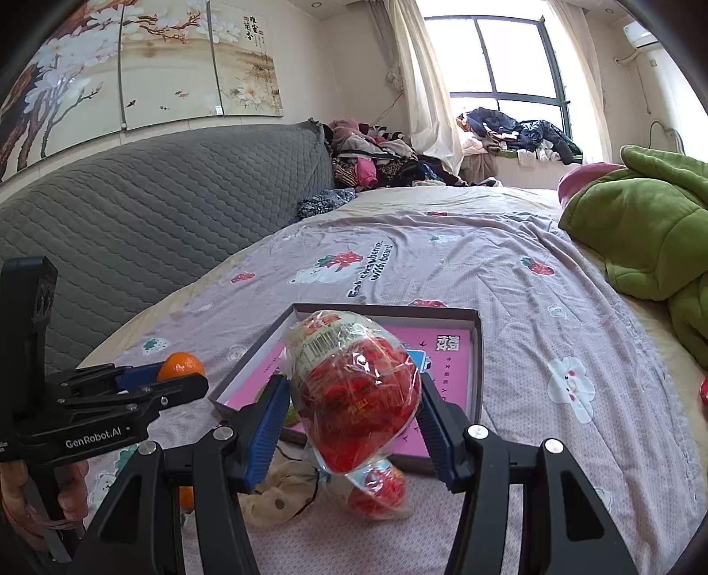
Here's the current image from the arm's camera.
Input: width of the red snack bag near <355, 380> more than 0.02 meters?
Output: Yes
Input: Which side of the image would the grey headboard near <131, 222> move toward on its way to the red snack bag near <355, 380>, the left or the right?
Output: Right
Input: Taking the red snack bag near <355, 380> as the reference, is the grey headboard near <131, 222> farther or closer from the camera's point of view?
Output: Farther
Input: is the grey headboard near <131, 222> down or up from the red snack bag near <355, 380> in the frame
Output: Up
